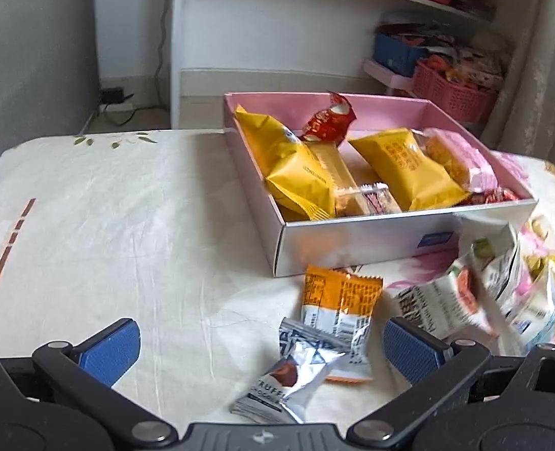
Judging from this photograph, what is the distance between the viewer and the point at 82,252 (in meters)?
0.24

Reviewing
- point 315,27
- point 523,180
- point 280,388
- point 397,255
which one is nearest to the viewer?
point 280,388

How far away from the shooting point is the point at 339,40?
1137mm

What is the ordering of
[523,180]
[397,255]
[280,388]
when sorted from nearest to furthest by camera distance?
[280,388]
[397,255]
[523,180]

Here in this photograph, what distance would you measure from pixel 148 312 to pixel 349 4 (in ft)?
3.85

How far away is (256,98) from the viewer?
0.36 meters

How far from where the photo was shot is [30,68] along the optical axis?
495mm

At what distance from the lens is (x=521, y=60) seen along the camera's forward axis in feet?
2.38

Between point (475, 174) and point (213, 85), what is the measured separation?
3.363 feet

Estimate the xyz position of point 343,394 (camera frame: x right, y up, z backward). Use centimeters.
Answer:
(3.7, -9.2, -19.0)

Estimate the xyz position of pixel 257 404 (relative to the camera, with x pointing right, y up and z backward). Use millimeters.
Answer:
(-9, -89, -173)

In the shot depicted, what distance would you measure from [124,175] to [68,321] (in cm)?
14.6

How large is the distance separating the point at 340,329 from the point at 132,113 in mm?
1018

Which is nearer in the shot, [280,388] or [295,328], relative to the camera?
[280,388]

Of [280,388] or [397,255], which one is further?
[397,255]

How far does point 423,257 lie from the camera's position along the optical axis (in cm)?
27.9

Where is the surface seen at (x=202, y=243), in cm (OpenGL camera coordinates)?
(-5.2, -1.3, -25.9)

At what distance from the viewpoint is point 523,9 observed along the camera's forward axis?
807 millimetres

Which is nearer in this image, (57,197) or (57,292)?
(57,292)

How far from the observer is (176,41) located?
68.7 cm

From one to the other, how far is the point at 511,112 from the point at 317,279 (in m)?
0.87

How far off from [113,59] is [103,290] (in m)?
1.00

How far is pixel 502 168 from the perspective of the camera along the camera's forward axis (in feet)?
1.06
